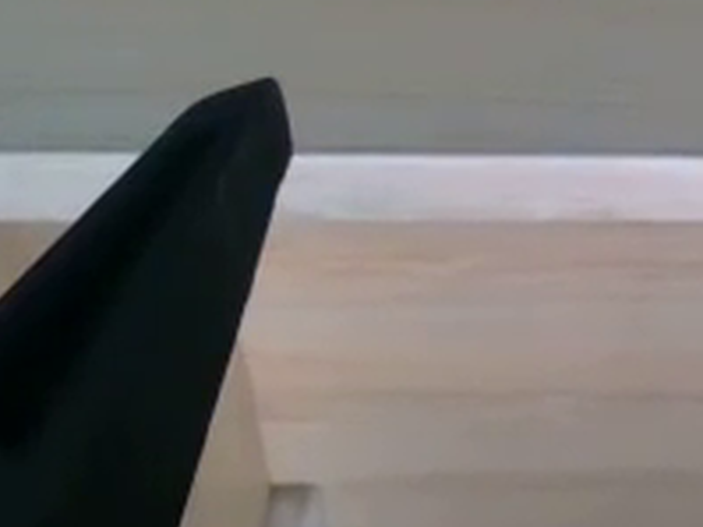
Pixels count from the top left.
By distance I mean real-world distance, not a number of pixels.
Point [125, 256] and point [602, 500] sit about 104 cm from each other.
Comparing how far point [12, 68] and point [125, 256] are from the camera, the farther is point [12, 68].
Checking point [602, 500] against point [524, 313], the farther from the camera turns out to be point [602, 500].
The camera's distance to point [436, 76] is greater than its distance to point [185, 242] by 17 cm.
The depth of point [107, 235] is 11 cm.
